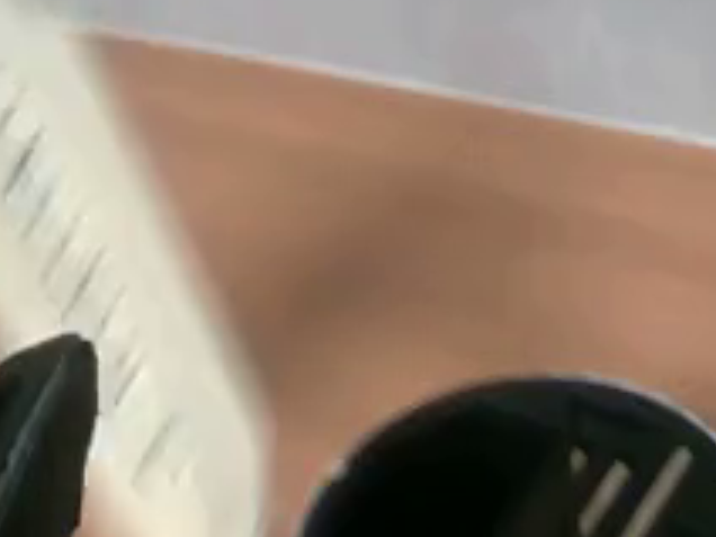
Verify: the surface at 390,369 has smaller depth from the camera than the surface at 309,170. yep
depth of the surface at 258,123 about 1015 millimetres
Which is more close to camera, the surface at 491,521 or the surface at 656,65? the surface at 491,521
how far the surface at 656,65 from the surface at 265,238 about 324 millimetres
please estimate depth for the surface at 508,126 about 936 millimetres
